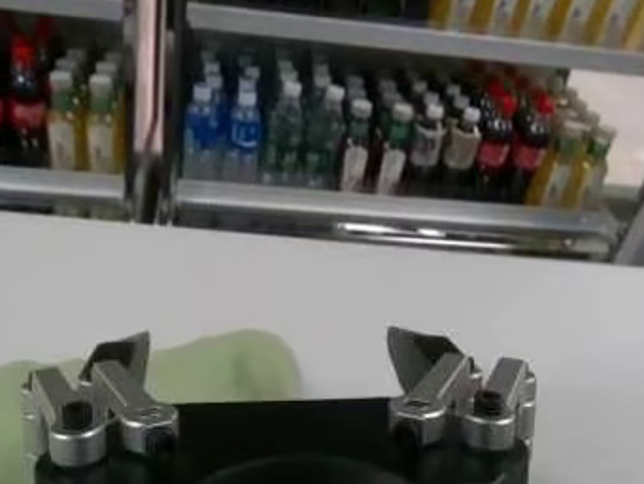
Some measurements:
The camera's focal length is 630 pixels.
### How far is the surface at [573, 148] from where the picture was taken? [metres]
Approx. 1.260 metres.

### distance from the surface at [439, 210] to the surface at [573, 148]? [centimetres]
Approx. 29.5 centimetres.

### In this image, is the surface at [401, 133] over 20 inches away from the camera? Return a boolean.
True

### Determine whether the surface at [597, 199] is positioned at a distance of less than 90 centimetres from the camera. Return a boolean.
False

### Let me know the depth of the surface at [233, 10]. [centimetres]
Approx. 102.8 centimetres.

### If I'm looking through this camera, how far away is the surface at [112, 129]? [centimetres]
Approx. 113.1 centimetres.

